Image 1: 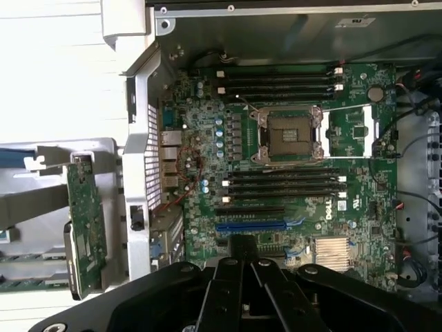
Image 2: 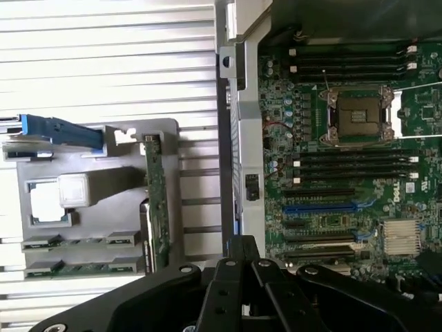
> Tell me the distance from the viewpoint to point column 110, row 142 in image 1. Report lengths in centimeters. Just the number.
37.6
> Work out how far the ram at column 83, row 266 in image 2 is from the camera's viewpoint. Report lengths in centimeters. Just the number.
36.6
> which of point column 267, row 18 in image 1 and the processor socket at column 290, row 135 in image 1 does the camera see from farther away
processor socket at column 290, row 135 in image 1
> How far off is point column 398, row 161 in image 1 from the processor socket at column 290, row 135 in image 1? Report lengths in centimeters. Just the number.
14.8
